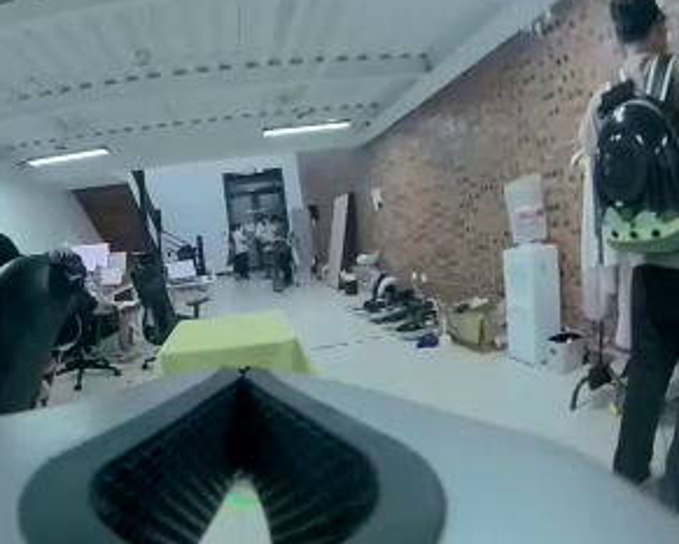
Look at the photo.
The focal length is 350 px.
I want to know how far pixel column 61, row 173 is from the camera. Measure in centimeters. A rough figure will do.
404 centimeters
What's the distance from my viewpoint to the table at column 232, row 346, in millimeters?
1451 millimeters
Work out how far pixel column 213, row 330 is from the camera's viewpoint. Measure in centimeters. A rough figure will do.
171 centimeters
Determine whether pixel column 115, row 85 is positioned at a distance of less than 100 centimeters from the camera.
no
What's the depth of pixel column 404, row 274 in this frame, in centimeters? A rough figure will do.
496 centimeters
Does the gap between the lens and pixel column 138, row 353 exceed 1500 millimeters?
yes
